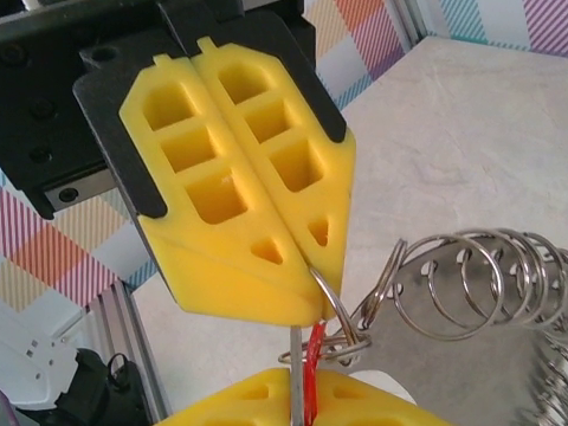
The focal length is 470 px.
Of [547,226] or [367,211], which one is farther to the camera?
[367,211]

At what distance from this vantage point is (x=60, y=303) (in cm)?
82.0

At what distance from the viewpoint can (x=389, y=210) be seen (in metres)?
0.612

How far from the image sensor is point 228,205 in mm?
100

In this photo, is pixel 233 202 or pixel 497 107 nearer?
pixel 233 202

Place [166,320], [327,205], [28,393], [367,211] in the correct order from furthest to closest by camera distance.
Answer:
[166,320] > [367,211] > [28,393] > [327,205]

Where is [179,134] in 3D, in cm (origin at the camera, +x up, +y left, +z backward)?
(1.6, 2.2, -9.7)

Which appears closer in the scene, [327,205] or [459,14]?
[327,205]

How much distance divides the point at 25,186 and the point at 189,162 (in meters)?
0.063

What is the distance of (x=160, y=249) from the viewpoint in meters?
0.090

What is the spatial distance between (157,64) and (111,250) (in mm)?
772

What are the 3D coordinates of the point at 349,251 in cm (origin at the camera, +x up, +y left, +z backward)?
(-5.0, -8.5, -60.0)

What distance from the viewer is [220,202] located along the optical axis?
0.099 m

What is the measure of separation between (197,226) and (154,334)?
65.6 cm

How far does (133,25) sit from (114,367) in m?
0.668

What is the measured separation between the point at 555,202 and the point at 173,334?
52.3cm

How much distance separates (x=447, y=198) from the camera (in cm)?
57.4

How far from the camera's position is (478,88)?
2.238 feet

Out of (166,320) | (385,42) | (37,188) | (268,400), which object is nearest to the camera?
(268,400)

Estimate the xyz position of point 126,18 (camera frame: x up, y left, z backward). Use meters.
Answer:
(0.048, 0.039, -0.115)

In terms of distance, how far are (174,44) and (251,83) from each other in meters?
0.022

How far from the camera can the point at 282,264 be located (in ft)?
0.298

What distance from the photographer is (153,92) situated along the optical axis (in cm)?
10.2
